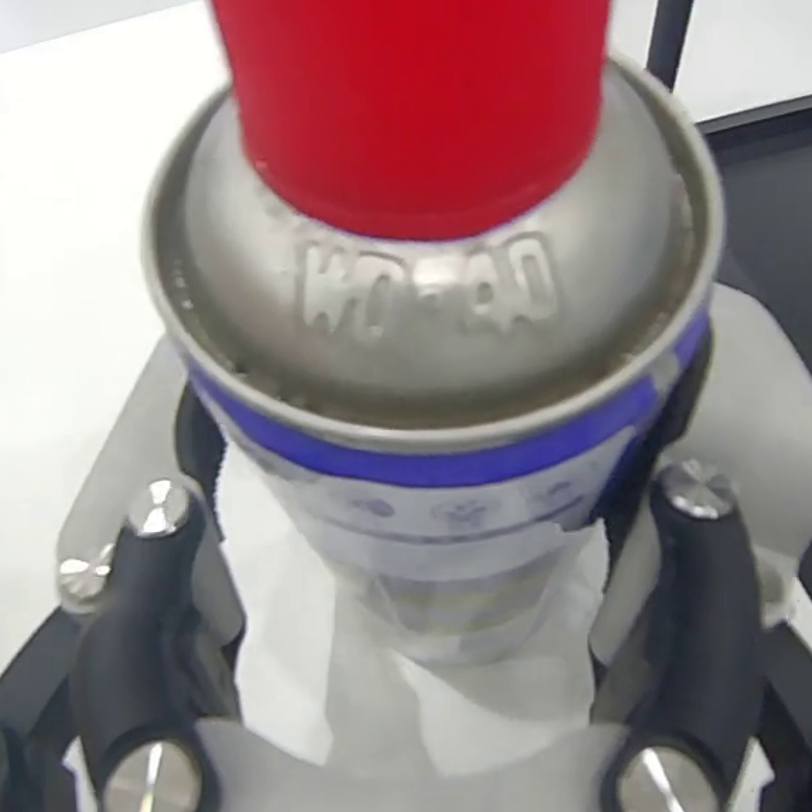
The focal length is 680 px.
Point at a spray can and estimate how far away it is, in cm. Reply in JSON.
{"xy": [437, 239], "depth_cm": 6.6}
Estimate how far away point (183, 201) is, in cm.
8.1
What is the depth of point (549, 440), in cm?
7.1
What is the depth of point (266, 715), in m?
0.19
